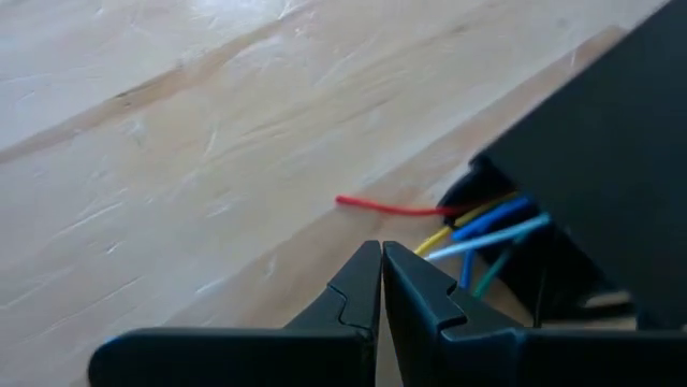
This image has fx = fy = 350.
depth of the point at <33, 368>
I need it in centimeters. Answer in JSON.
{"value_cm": 10.1}
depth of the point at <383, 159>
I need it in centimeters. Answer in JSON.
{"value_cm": 13.3}
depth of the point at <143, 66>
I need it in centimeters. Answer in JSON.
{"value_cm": 14.3}
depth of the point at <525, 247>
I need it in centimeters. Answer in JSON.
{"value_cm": 11.7}
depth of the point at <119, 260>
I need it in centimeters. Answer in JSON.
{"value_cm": 11.3}
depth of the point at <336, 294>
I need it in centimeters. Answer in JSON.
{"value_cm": 6.9}
